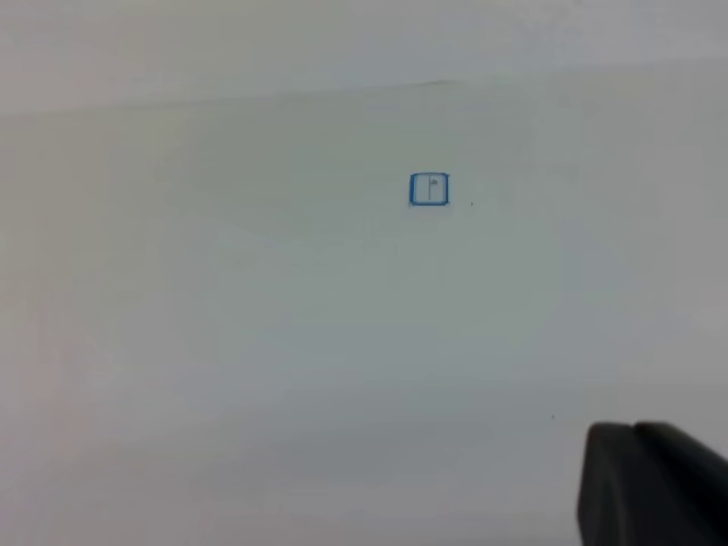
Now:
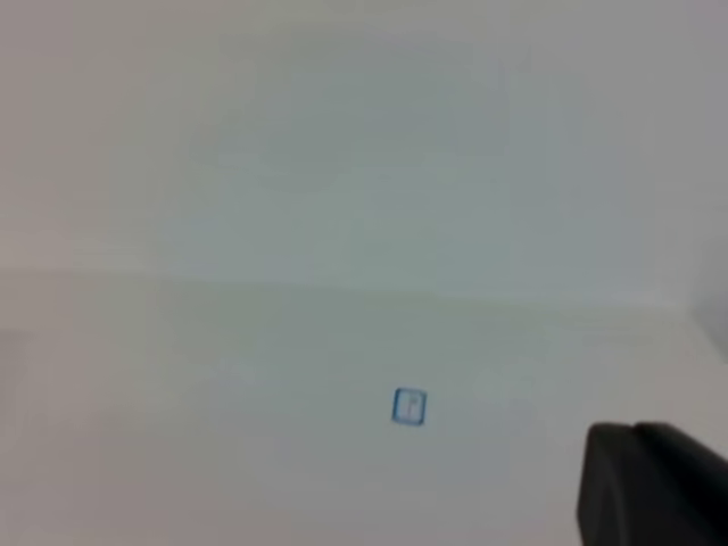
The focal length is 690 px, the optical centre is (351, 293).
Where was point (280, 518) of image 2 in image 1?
[282, 314]
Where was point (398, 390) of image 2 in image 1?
[414, 175]
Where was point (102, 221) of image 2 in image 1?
[30, 45]
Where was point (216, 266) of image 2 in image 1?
[175, 86]
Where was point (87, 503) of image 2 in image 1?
[41, 328]
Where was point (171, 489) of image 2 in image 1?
[144, 303]
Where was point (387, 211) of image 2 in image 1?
out of view
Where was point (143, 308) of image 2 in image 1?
[95, 140]
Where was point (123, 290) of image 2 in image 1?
[69, 126]
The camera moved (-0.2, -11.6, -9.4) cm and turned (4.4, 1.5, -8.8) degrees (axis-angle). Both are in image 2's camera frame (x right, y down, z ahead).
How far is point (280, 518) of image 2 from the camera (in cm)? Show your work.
Same point in image 1: (282, 314)
Lens distortion: small
Without the rotation = (282, 314) rotated by (-4.4, -1.5, 8.8) degrees = (257, 355)
Disparity in y = 355 - 518 = -163 px
Pixels from centre = 355 - 293 = 62 px
Depth = (focal length * move down - pixels from centre * move ahead) / disparity = (690 * (-11.6) - 62 * (-9.4)) / (-163) = (-8004 - (-582.8)) / (-163) = -7421.2 / (-163) = 45.5 cm
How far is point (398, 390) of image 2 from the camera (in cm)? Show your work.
Same point in image 1: (414, 175)
Lens distortion: small
Without the rotation = (414, 175) rotated by (-4.4, -1.5, 8.8) degrees = (408, 238)
Disparity in y = 238 - 390 = -152 px
Pixels from centre = 238 - 293 = -55 px
Depth = (focal length * move down - pixels from centre * move ahead) / disparity = (690 * (-11.6) - (-55) * (-9.4)) / (-152) = (-8004 - 517) / (-152) = -8521 / (-152) = 56.1 cm
